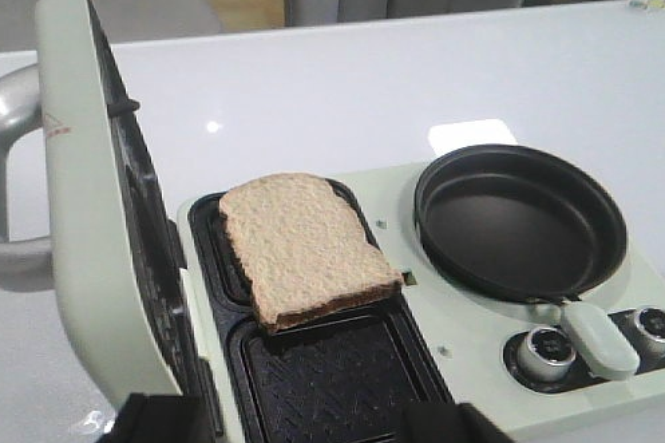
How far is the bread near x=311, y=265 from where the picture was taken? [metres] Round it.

0.47 metres

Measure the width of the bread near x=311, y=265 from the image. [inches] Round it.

4 inches

